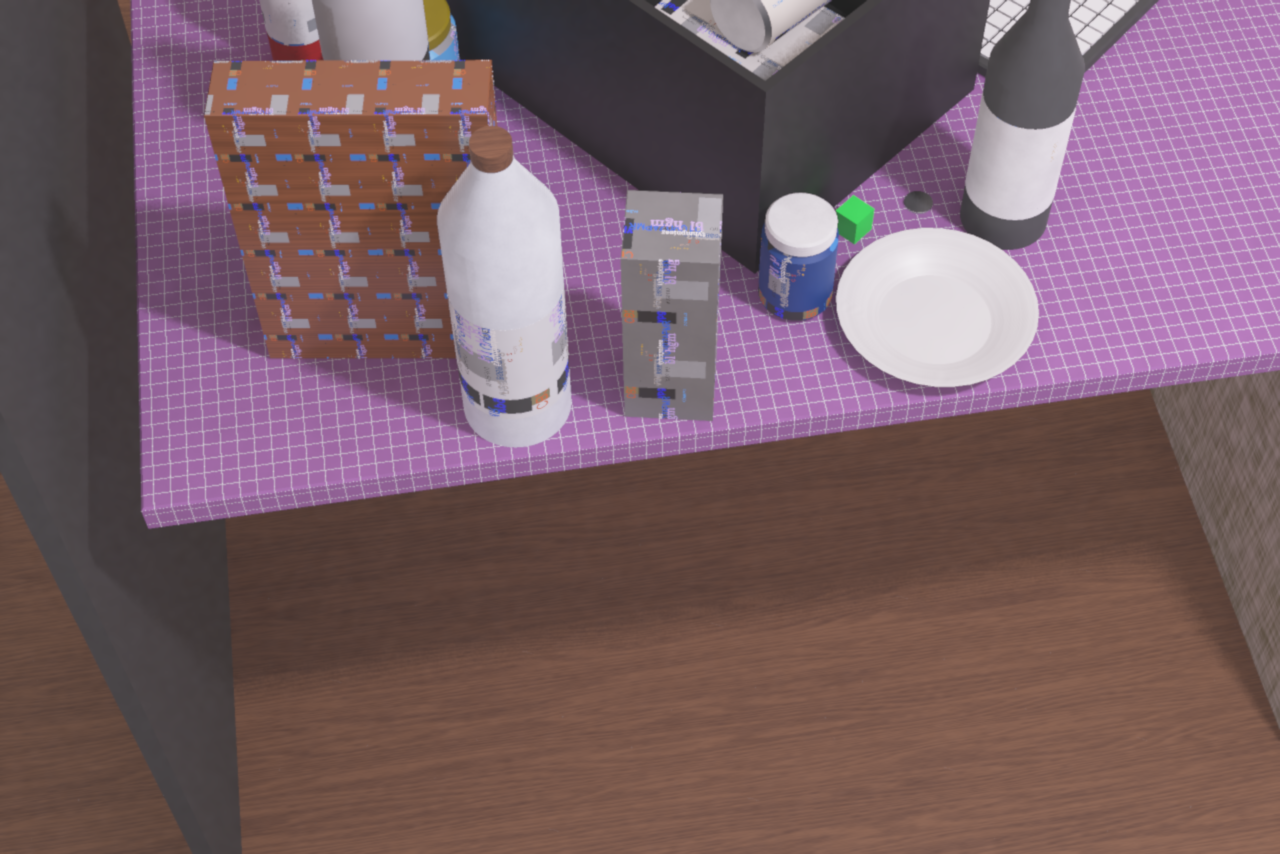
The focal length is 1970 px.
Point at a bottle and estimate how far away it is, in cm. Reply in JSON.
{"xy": [506, 295], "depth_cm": 142.6}
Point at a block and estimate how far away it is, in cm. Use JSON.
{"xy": [854, 219], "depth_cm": 168.5}
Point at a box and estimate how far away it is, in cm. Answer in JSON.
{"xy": [346, 196], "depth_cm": 147.1}
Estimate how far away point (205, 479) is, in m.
1.57
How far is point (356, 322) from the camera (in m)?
1.60
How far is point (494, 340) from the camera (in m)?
1.47
